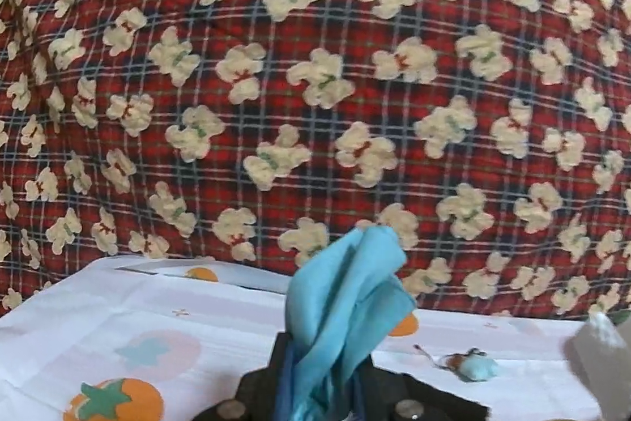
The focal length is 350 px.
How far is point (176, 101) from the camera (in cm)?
37.5
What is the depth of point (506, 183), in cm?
39.3
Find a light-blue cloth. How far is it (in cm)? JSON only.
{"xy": [347, 300], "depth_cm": 10.7}
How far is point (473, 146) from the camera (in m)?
0.380
